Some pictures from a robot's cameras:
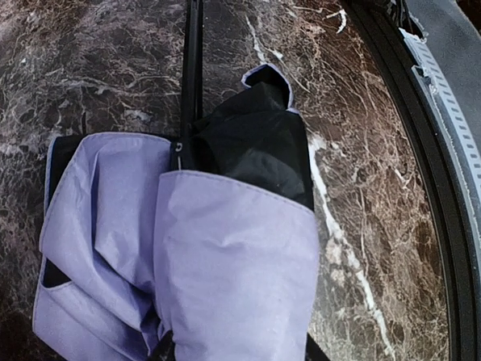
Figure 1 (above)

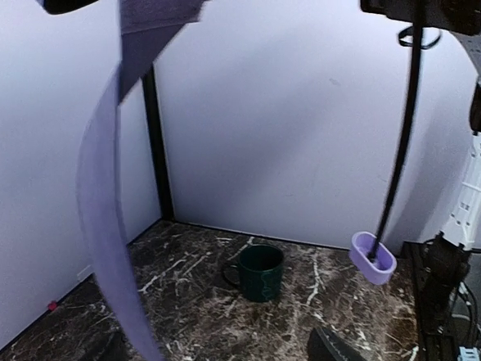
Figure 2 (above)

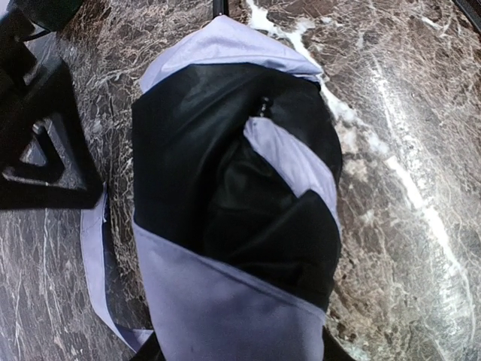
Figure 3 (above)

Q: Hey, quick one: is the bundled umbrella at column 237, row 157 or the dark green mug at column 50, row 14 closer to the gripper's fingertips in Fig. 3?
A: bundled umbrella
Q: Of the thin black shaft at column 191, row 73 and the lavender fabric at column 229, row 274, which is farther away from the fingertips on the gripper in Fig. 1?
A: thin black shaft
